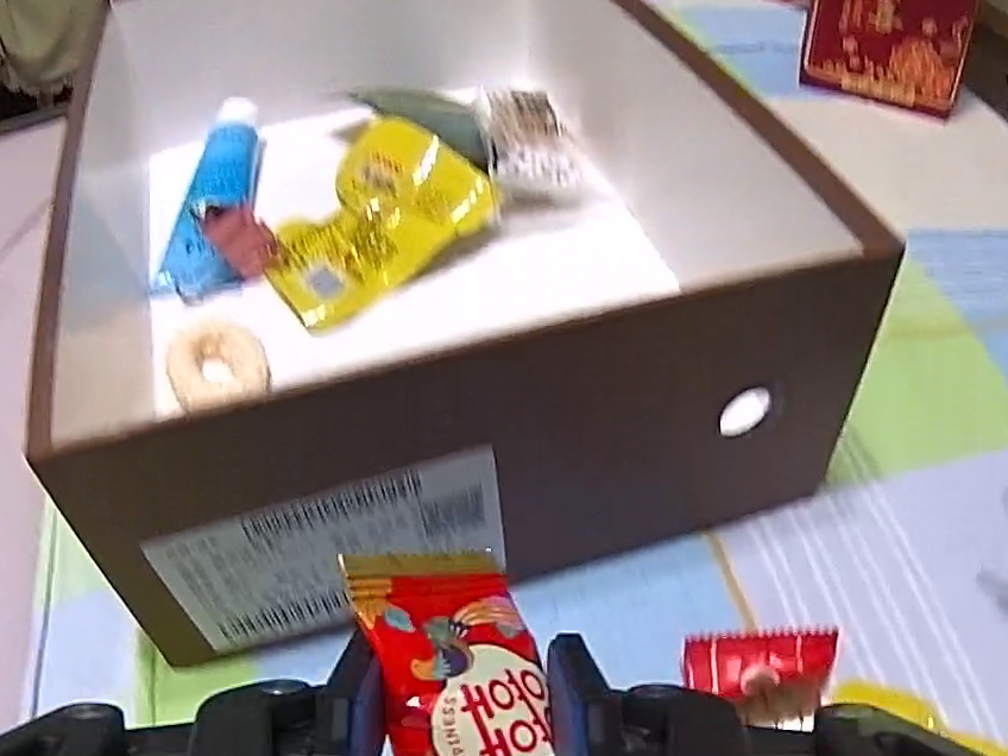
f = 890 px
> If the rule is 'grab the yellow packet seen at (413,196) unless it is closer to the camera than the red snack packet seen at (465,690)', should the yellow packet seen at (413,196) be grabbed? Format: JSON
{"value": "yes"}
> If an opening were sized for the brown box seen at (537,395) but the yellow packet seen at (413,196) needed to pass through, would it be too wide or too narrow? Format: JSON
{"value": "too wide"}
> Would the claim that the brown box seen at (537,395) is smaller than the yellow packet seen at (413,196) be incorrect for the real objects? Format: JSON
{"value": "yes"}
